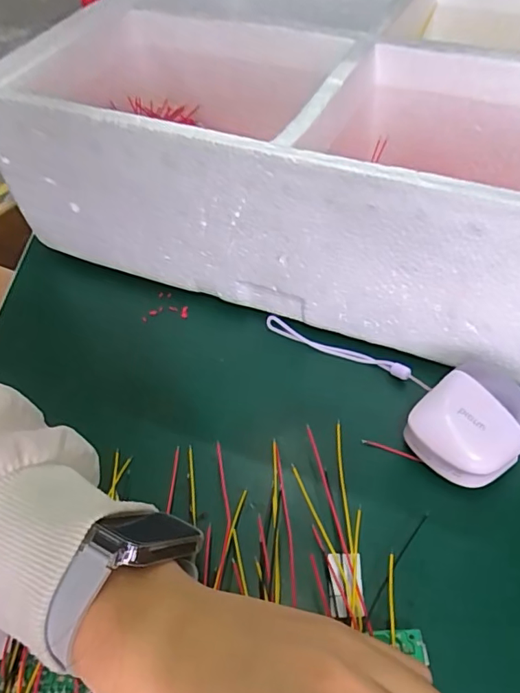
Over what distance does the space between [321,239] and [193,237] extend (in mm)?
83

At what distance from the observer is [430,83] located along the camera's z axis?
353mm

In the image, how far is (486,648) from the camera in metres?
0.186

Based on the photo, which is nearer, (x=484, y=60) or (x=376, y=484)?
(x=376, y=484)

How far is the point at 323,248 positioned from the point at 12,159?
0.685 feet

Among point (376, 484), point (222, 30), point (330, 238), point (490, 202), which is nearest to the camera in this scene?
point (490, 202)

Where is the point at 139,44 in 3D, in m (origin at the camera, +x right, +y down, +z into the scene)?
(-0.088, -0.216, 0.449)

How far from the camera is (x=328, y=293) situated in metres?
0.302

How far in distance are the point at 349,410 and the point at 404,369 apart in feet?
0.135

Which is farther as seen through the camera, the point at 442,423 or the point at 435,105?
the point at 435,105

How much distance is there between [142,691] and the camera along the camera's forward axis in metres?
0.135

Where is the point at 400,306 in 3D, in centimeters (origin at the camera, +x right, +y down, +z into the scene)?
(7.9, -1.8, 28.5)

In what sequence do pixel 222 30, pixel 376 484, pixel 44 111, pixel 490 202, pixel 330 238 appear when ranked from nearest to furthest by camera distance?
pixel 490 202, pixel 376 484, pixel 330 238, pixel 44 111, pixel 222 30

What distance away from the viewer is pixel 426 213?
244mm

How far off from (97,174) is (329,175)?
0.146m

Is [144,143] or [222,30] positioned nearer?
[144,143]

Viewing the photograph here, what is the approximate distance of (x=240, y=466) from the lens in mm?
265

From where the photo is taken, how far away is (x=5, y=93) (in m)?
0.326

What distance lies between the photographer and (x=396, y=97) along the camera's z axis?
365mm

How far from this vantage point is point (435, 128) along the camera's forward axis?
36.2 centimetres

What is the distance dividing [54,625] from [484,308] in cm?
23.9

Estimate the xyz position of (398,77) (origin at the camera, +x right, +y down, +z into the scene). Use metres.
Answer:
(0.090, -0.161, 0.360)

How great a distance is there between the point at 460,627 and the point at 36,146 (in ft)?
1.152
